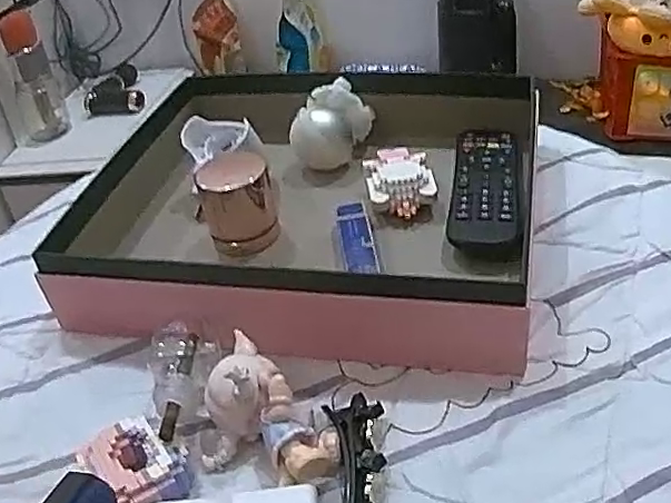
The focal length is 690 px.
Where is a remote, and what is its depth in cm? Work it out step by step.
Pixel: (487, 194)
Endpoints: (451, 190), (525, 198)
Size in the image = √((525 - 451)² + (198 - 190)²) = 74 px
True size ≈ 4.8 cm
Depth = focal length · true size / size in the image = 690 · 4.8 / 74 = 44.8 cm
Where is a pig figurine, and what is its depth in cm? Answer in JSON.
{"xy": [248, 394], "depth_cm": 30.7}
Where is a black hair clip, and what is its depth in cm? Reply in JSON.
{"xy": [356, 483], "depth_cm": 29.9}
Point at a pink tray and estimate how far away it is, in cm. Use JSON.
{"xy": [293, 316], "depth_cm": 35.0}
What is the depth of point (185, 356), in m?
0.337
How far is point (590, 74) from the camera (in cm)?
128.9
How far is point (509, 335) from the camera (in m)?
0.332
